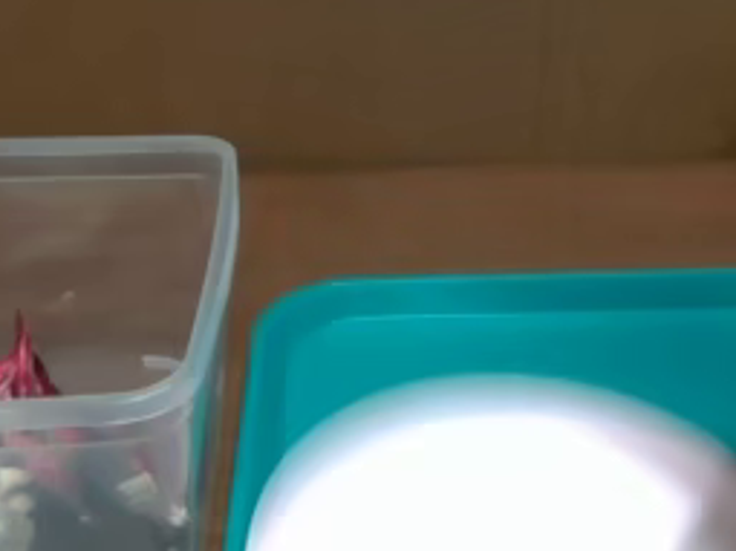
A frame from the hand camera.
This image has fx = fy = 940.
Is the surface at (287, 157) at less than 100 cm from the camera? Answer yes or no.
yes
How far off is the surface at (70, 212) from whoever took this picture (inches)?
~15 in
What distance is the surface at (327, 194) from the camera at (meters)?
~0.58 m
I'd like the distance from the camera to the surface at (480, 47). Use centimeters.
~58 cm
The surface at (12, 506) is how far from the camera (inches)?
~10 in
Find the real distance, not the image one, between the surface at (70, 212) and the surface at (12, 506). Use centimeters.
~17 cm
